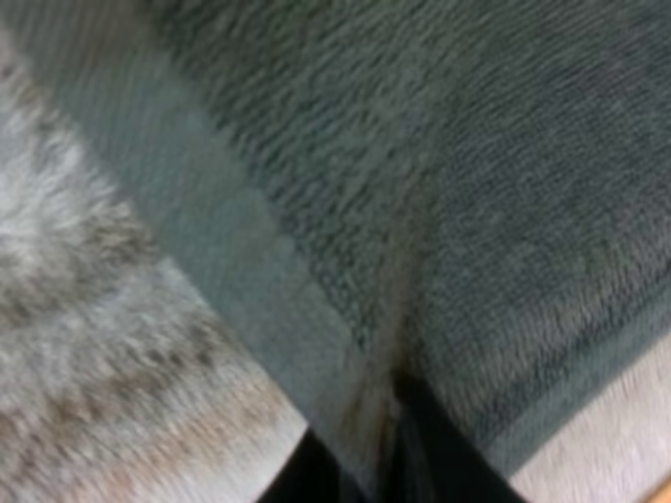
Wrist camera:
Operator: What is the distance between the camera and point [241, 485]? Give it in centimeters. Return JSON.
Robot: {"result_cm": 14.2}
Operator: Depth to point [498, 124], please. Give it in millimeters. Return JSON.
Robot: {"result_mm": 141}
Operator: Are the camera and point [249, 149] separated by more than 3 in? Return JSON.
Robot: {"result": true}
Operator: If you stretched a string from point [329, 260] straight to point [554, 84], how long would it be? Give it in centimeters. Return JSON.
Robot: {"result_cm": 6.4}
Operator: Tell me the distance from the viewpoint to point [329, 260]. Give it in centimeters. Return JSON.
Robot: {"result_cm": 13.0}
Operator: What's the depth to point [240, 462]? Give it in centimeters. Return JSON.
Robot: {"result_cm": 14.0}
